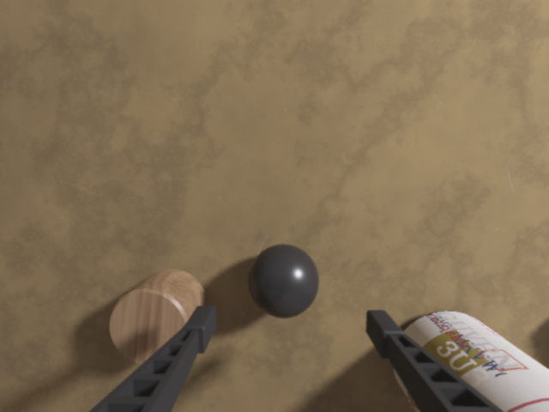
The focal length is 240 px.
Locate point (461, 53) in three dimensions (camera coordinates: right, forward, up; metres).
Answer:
(0.109, 0.140, 0.089)

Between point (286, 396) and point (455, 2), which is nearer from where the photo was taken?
point (455, 2)

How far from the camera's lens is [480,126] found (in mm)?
144

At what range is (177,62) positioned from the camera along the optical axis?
14.5 cm

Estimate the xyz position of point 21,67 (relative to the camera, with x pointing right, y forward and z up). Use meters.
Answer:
(-0.155, 0.147, 0.085)

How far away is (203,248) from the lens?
0.15m

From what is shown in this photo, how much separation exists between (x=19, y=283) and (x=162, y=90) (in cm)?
16.1

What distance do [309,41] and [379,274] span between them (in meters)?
0.15

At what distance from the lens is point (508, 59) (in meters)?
0.14

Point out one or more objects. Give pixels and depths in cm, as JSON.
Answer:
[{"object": "ball", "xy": [283, 281], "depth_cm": 11.6}, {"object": "cylinder", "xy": [153, 312], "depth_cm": 12.6}]

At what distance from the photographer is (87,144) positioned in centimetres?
15.1

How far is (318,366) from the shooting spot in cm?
16.1

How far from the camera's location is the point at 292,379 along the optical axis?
162 mm

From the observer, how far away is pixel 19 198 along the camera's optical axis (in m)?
0.15

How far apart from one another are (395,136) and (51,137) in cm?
21.5

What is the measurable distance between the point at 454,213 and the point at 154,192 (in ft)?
0.62
